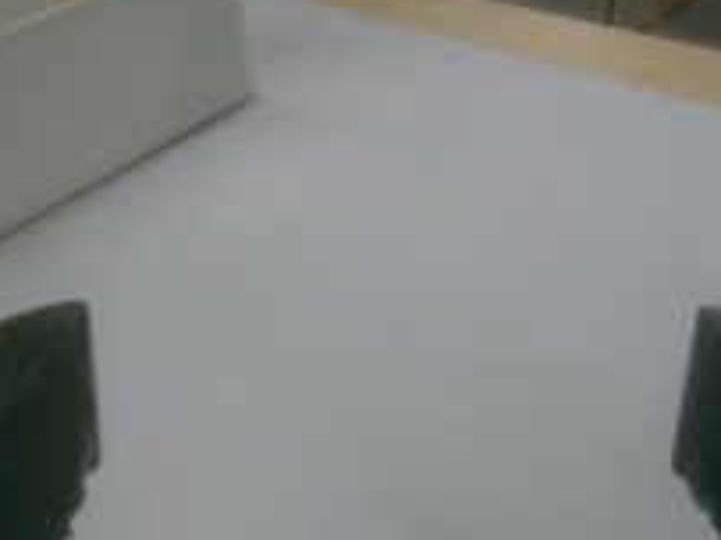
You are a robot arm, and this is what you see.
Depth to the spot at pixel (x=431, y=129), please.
The spot at pixel (x=431, y=129) sits 408 mm from the camera.
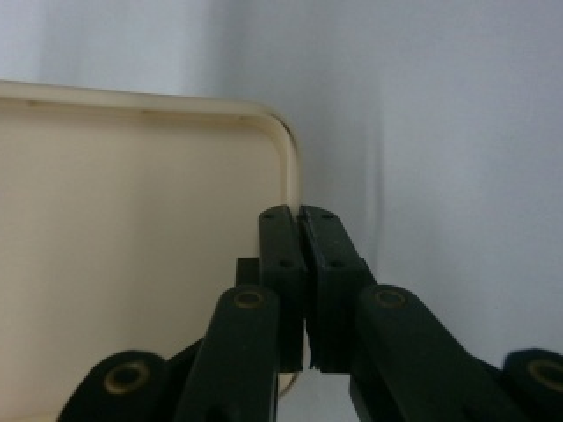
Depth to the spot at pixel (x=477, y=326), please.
The spot at pixel (x=477, y=326) sits 123 mm from the camera.
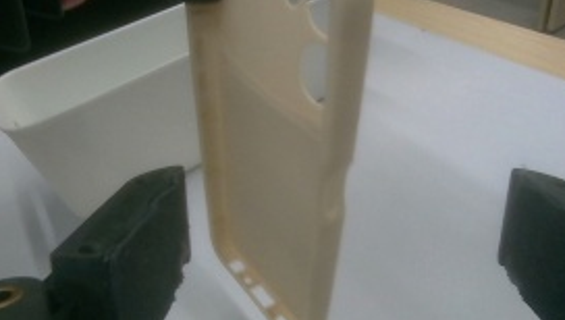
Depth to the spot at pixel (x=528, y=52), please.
The spot at pixel (x=528, y=52) sits 444 mm from the camera.
